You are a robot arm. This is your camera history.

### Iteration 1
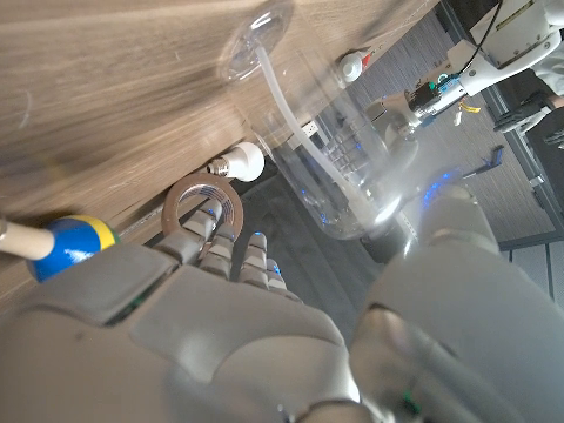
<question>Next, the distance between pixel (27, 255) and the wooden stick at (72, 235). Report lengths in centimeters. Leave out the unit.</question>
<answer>3.0</answer>
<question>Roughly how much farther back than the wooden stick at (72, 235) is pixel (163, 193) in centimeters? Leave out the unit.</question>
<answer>19.6</answer>
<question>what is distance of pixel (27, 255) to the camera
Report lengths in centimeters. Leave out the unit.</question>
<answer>13.9</answer>
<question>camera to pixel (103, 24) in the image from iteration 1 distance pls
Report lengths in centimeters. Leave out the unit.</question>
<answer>9.4</answer>
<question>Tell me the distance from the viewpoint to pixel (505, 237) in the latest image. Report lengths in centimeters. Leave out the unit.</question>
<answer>203.6</answer>

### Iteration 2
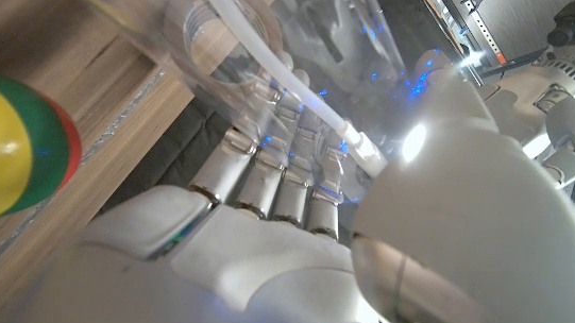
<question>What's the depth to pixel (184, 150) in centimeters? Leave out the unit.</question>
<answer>56.3</answer>
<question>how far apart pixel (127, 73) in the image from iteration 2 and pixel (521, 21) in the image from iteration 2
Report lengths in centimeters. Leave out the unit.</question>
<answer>247.5</answer>
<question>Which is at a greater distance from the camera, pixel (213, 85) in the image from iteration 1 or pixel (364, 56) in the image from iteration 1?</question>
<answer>pixel (364, 56) in the image from iteration 1</answer>
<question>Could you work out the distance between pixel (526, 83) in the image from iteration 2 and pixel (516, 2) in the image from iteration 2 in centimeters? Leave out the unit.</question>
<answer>210.7</answer>
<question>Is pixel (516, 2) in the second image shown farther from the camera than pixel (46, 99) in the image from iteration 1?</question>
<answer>Yes.</answer>
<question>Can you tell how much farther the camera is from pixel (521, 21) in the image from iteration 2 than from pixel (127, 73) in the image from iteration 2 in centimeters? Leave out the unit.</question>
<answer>138.6</answer>
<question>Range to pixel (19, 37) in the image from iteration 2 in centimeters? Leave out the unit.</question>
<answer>13.0</answer>
